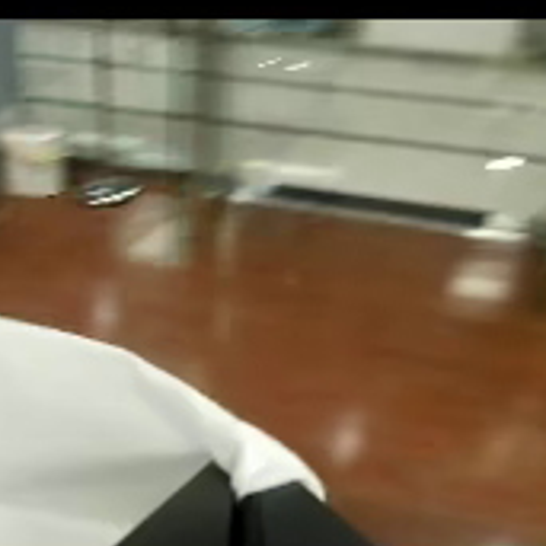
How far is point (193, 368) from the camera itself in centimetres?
115.8

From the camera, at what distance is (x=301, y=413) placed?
1.083 m

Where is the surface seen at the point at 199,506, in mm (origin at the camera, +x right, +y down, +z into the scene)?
(-15, 48, 148)

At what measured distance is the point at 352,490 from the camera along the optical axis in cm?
96.1

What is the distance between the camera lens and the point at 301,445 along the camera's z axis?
1.027 meters

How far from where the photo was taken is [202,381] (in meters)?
1.132

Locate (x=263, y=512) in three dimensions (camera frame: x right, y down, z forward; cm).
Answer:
(-0.2, 5.0, 15.1)

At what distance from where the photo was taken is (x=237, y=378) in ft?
3.759

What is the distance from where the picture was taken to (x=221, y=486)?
16.2 cm

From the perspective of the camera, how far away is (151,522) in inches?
5.48

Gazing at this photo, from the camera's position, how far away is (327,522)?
142 millimetres
